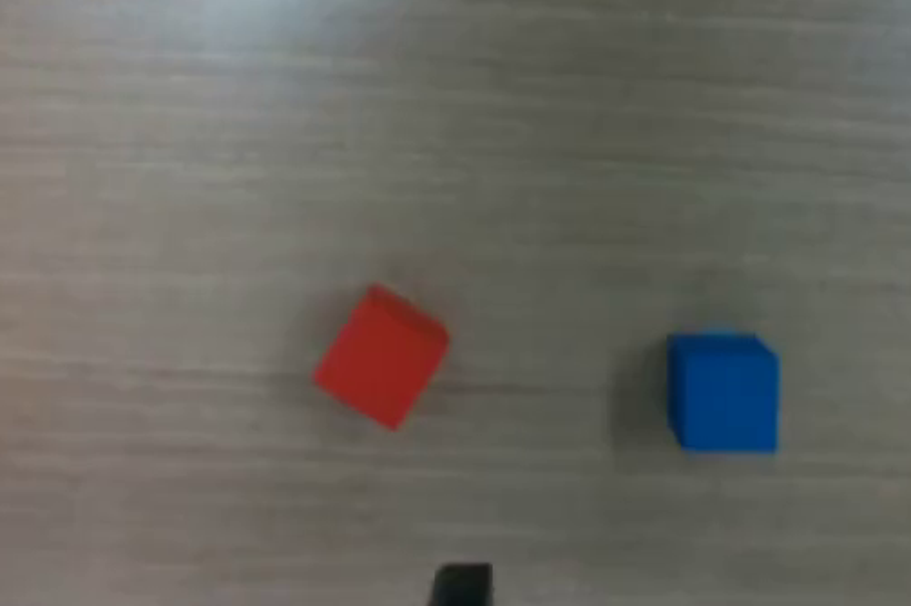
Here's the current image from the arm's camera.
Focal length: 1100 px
Because of the dark blue cube at [721, 375], which side of the frame is the safe lane, right or left?
Answer:
left
Suppose the lens faces south horizontally: is the dark blue cube at [721, 375] more to the west or east of the image centre?
Answer:
west
